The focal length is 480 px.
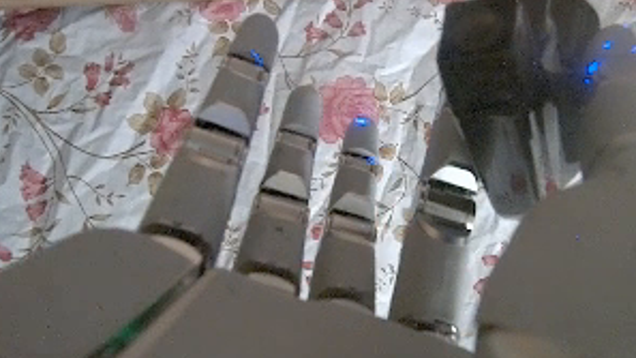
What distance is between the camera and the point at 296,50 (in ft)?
1.943

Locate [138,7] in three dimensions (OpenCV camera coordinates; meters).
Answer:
(-0.197, -0.180, 0.599)

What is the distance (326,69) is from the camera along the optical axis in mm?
583

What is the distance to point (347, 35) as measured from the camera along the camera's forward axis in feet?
1.953

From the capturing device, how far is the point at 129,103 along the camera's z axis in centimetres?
57.7

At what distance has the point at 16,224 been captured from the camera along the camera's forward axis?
21.78 inches

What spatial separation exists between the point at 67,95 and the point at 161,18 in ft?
0.417

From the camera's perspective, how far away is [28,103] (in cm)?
58.0

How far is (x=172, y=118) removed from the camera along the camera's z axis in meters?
0.573

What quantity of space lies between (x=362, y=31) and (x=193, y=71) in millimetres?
203

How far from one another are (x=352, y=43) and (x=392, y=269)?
25.7 centimetres

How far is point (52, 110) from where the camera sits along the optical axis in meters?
0.578

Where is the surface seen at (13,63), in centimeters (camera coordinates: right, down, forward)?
(-31.8, -11.4, 59.0)

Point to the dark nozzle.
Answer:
(515, 3)
